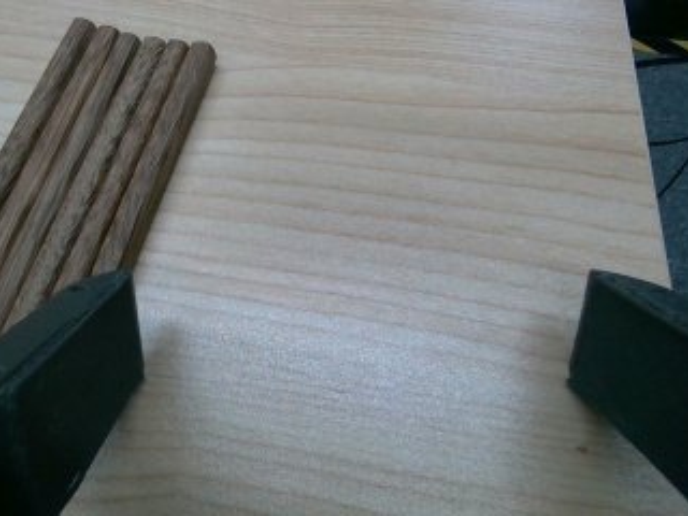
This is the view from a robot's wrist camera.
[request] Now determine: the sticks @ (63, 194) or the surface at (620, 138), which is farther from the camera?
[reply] the surface at (620, 138)
